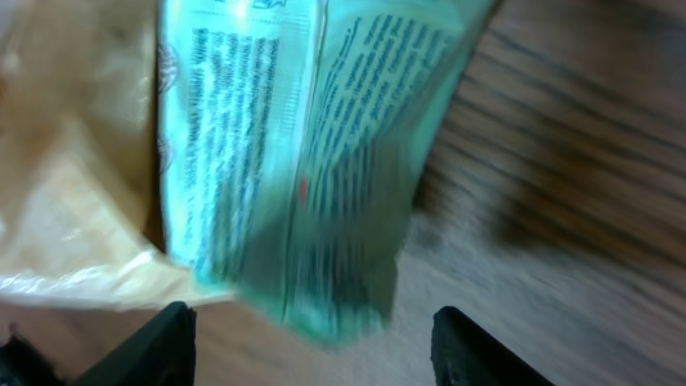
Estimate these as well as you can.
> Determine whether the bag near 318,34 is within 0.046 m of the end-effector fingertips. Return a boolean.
false
